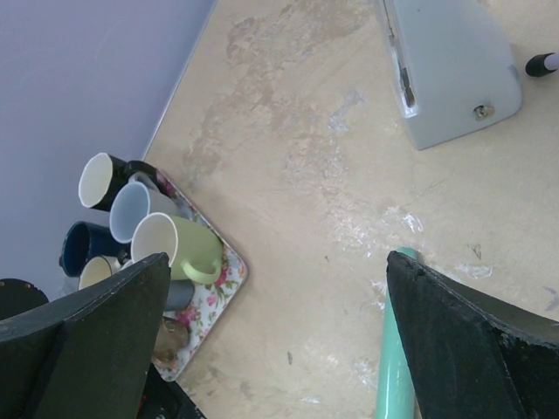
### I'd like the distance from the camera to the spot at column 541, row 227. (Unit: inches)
Around 13.1in

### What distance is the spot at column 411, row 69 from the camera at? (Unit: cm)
Around 30.8cm

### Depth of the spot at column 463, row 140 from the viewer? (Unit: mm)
Around 385mm

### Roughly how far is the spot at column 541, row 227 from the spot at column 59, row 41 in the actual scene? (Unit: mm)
Around 682mm

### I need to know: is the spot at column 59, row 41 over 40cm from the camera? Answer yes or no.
Yes

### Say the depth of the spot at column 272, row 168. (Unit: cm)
Around 51.8cm

